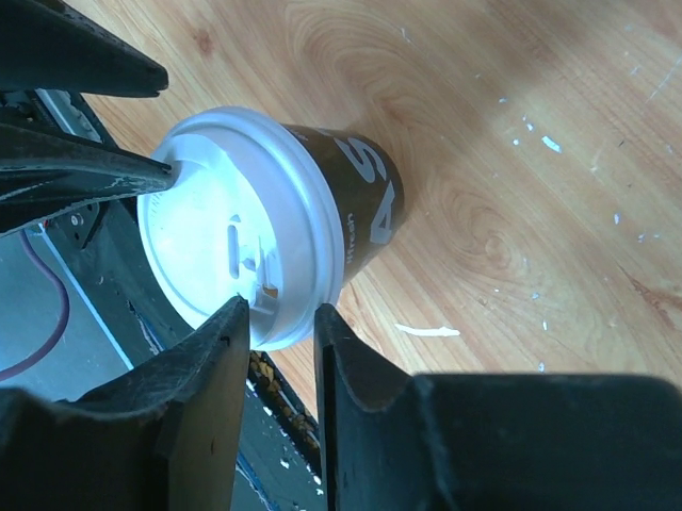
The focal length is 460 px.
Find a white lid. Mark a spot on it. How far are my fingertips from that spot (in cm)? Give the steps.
Where the fingertips would meet: pixel (280, 308), depth ~ 14.9 cm
White lid: pixel (236, 228), depth ~ 14.7 cm
Forward = object depth - fingertip depth = 14.7 - 14.9 = -0.2 cm
Right of the fingertips ~ -1.4 cm
Down from the fingertips ~ -2.6 cm
Straight-line distance = sqrt(forward**2 + right**2 + down**2) = sqrt((-0.2)**2 + (-1.4)**2 + (-2.6)**2) = 3.0 cm
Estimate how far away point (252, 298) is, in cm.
14.7
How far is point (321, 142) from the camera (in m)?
0.174
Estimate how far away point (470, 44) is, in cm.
19.0
